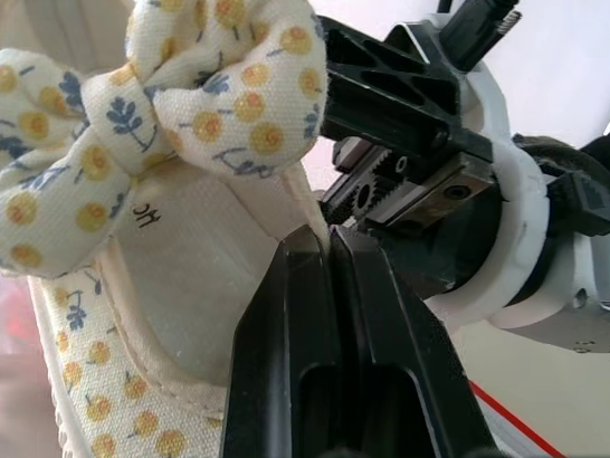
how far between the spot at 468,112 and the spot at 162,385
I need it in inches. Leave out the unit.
4.4
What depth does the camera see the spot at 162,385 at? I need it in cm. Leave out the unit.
10.2
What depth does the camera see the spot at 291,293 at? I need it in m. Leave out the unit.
0.068
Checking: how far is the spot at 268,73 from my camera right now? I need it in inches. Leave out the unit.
2.4
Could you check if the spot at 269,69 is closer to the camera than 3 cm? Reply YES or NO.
NO
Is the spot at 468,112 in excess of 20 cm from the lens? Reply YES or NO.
NO
